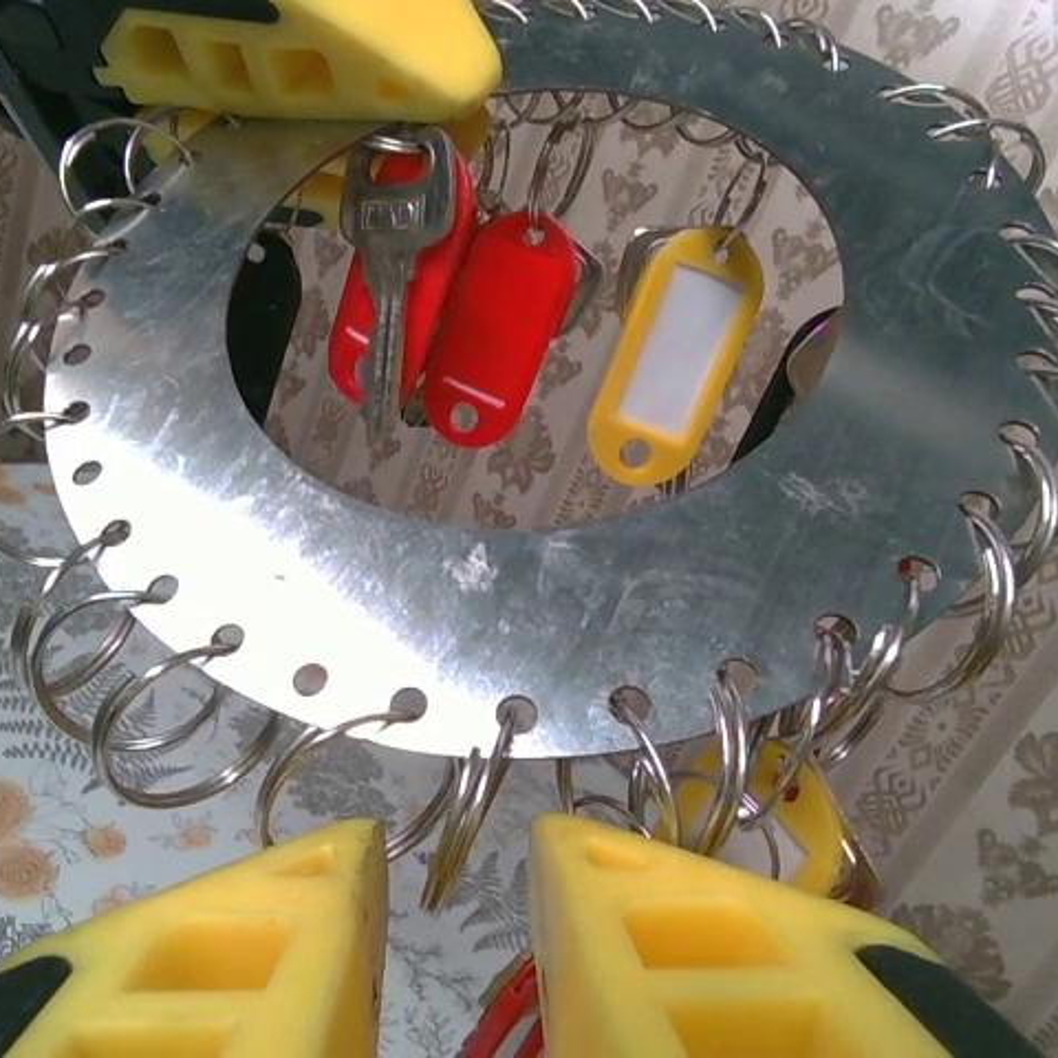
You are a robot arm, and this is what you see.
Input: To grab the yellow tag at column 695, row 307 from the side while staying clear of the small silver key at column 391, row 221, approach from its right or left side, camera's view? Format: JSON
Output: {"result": "right"}
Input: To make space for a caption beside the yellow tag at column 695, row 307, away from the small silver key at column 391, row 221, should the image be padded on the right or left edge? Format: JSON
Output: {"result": "right"}
